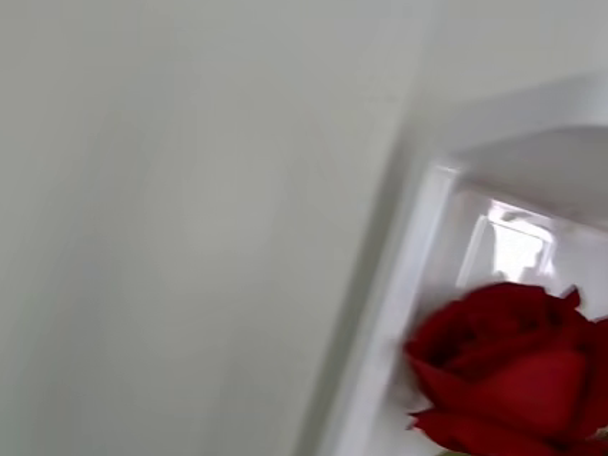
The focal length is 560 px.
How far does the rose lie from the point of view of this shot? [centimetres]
approximately 19.2 cm
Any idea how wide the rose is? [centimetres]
approximately 7.5 cm
